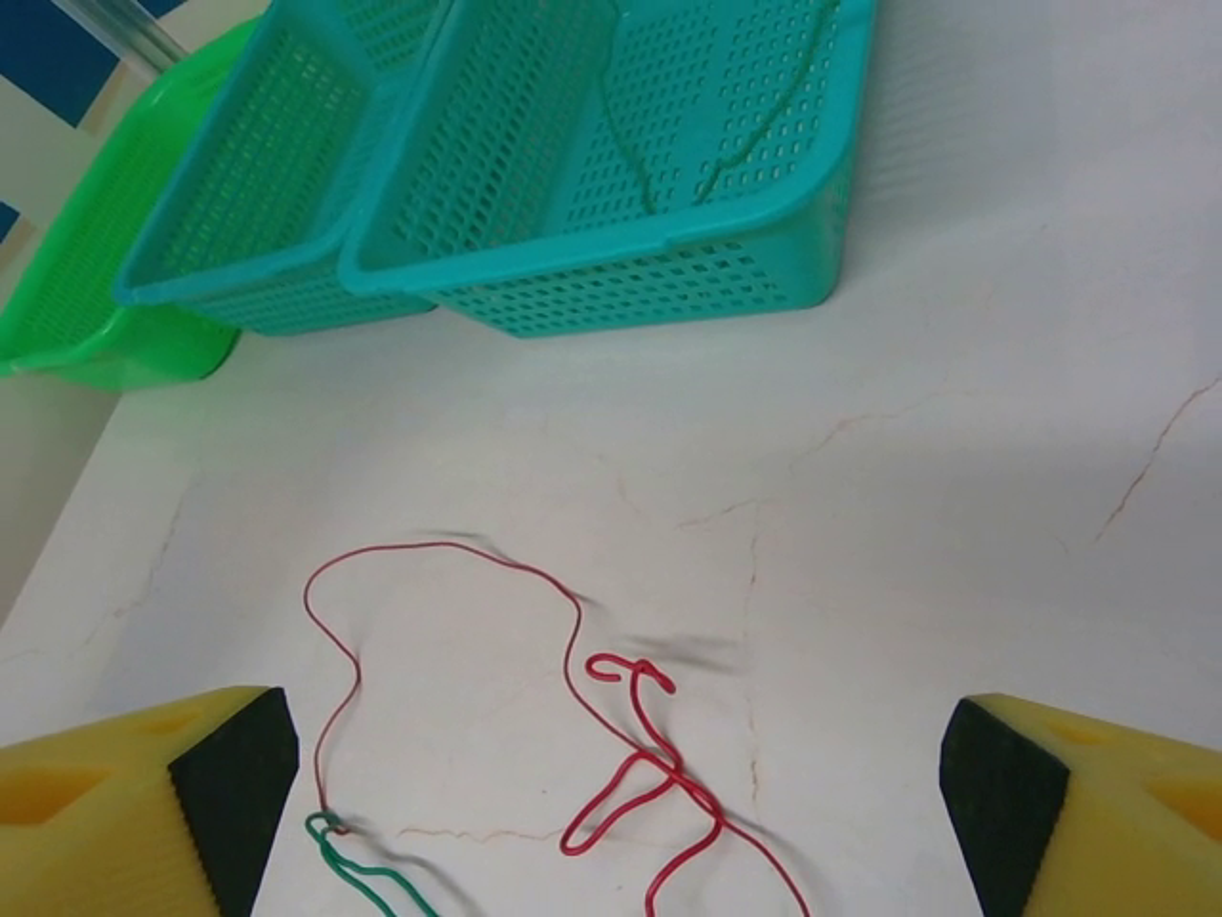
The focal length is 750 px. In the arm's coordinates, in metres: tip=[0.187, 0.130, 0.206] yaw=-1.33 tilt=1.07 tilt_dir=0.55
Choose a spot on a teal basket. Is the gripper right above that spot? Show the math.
Teal basket: at (596, 163)
Spot straight below the gripper: (908, 828)
Gap right in the image ≈ -0.121 m
Gap up in the image ≈ 0.388 m
Image right, in the arm's axes = (cos(yaw), sin(yaw)) = (cos(-1.33), sin(-1.33)) = (0.238, -0.971)
Image up, in the arm's axes = (-sin(yaw), cos(yaw)) = (0.971, 0.238)
Move = gap right · image right + gap up · image up = -0.121 · (0.238, -0.971) + 0.388 · (0.971, 0.238) = (0.348, 0.210) m
Target = tip + move = (0.187, 0.130) + (0.348, 0.210) = (0.535, 0.340) m
Length of the move = √(0.348² + 0.210²) = 0.406 m
Lined up (within 0.02 m)? 0.406 ≥ 0.02, so no
